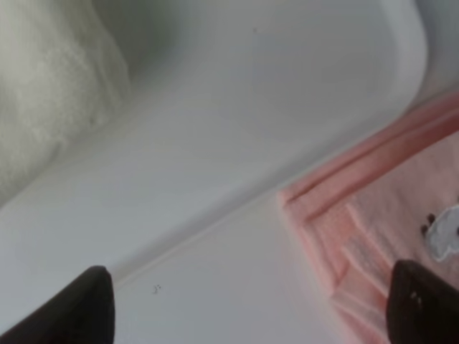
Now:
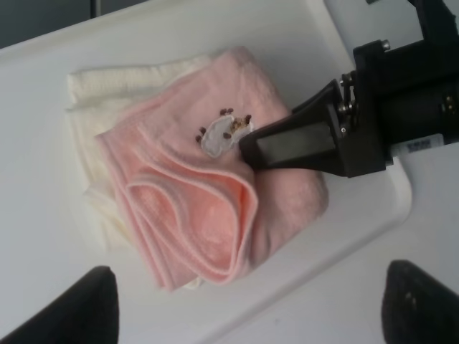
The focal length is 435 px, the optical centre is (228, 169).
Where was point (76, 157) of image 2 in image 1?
out of view
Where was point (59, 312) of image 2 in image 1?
on the gripper
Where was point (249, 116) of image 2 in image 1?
out of view
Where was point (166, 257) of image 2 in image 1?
out of view
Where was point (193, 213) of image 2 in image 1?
out of view
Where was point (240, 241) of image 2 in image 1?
out of view
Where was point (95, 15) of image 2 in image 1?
out of view
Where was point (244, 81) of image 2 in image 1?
out of view
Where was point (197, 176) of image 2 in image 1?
out of view
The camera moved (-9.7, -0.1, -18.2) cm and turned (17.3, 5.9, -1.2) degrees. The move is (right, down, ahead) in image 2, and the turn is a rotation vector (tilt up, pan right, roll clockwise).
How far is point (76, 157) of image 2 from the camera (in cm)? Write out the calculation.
Match in image 1: out of view, so can't triangulate
Estimated depth: about 31.7 cm
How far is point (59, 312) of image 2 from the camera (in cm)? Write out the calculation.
Match in image 1: it moves with the camera, so can't triangulate
Estimated depth: about 8.3 cm
